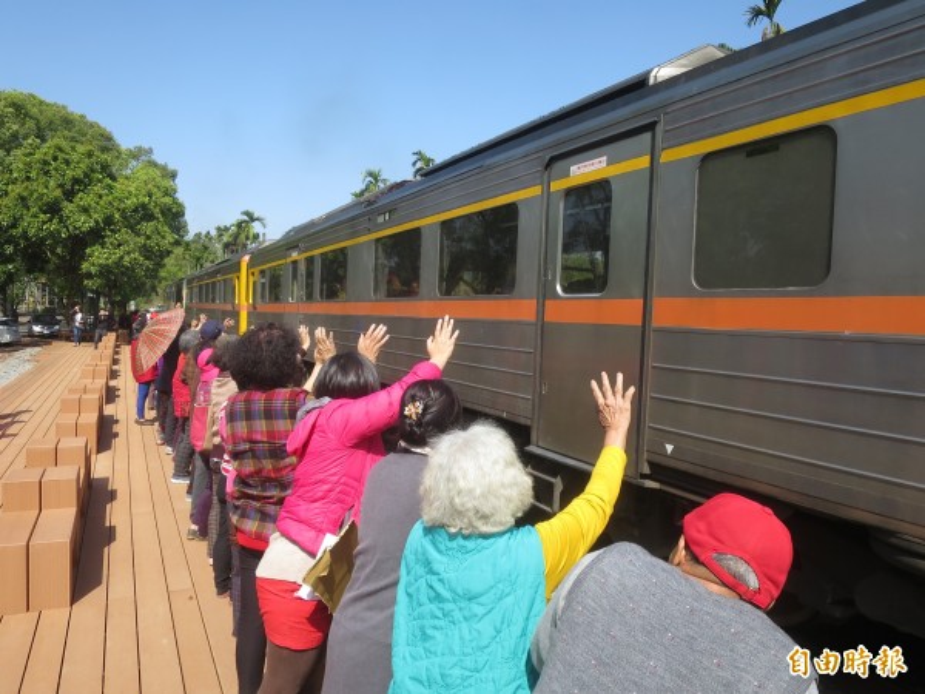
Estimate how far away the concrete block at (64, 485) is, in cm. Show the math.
Edge pixels: (61, 466), (61, 509)
True size ≈ 29.8 cm
Size in pixels = 509 − 466 = 43 px
Focal length ≈ 720 px
Distance = focal length × true size / size in pixels = 720 × 29.8 / 43 = 499.0 cm
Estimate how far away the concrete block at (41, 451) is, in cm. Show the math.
Edge pixels: (25, 453), (56, 453)
True size ≈ 26.4 cm
Size in pixels = 56 − 25 = 31 px
Distance = focal length × true size / size in pixels = 720 × 26.4 / 31 = 613.2 cm
